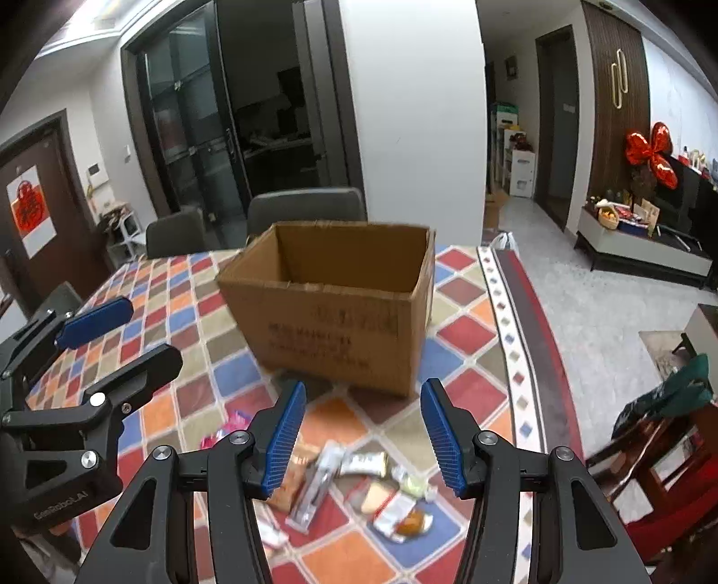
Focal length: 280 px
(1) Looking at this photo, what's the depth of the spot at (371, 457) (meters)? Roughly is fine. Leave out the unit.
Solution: 0.25
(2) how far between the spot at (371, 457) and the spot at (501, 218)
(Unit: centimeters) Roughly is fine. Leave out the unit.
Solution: 272
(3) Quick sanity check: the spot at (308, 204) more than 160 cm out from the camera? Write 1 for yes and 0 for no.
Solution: 0
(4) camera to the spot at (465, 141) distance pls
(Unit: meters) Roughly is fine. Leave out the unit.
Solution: 1.01
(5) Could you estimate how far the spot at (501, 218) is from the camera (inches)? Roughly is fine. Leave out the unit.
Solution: 93
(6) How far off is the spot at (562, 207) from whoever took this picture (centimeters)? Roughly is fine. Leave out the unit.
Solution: 208
